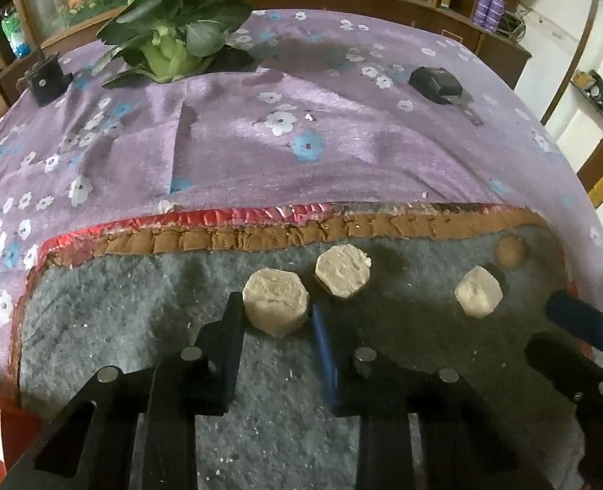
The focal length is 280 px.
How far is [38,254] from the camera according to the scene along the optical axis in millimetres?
122

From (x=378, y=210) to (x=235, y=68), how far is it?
0.700ft

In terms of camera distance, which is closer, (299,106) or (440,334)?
(440,334)

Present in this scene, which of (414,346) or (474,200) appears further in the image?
(474,200)

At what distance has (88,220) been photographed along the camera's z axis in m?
0.144

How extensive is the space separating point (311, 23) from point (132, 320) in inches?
18.27

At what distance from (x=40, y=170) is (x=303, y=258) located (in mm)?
254

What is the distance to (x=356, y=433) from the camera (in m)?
0.103

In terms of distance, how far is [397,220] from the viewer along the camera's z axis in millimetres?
152

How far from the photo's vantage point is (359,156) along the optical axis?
17.9cm

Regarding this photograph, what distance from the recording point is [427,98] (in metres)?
0.248

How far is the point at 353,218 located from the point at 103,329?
0.145m

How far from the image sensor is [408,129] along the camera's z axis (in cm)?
17.8

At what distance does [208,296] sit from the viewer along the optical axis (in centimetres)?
12.5

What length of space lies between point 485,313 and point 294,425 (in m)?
0.112

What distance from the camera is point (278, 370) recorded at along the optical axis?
0.114 m

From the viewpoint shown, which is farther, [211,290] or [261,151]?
[261,151]

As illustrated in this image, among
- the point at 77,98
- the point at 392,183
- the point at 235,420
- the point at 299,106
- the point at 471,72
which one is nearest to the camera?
the point at 235,420

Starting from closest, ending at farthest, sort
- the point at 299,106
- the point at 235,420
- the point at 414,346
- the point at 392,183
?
the point at 235,420
the point at 414,346
the point at 392,183
the point at 299,106

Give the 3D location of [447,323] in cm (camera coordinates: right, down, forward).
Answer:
(7.8, 4.2, 13.0)

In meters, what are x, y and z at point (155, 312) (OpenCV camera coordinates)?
(-0.068, 0.033, 0.116)

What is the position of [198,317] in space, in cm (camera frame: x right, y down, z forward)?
(-4.8, 3.4, 12.1)

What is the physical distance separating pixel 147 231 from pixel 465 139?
271 mm
